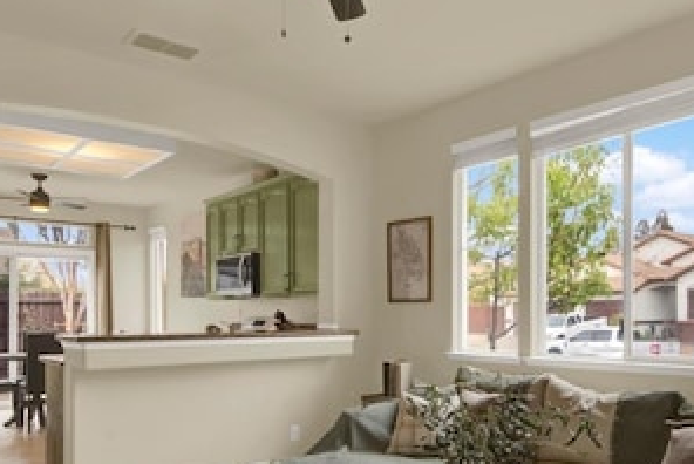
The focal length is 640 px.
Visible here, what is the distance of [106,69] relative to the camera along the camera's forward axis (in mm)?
4242

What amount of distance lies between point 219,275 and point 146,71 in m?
3.02

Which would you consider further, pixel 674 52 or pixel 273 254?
pixel 273 254

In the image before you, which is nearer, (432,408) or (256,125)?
(432,408)

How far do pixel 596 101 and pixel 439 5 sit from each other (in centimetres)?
117

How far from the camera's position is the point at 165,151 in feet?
17.8

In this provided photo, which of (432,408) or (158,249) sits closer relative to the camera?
(432,408)

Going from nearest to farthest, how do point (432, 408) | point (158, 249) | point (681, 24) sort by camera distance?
point (432, 408) → point (681, 24) → point (158, 249)

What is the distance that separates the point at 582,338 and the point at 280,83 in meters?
2.67

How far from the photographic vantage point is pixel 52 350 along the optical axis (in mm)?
6660

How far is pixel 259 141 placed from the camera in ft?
16.0

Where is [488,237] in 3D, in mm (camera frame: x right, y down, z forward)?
(1037, 62, 4541)

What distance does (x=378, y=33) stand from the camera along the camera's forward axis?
3.79 metres

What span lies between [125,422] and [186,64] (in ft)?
7.55

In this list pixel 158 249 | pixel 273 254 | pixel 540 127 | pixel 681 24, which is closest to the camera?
pixel 681 24

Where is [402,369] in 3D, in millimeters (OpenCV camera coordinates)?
(418, 1021, 4548)

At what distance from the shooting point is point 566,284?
4006 millimetres

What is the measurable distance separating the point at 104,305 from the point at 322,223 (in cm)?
480

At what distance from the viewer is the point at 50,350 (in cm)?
665

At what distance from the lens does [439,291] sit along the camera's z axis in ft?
15.7

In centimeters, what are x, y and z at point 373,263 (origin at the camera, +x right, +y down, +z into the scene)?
(25, 30, 541)

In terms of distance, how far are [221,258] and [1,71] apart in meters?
3.45

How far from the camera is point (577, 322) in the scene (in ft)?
12.8
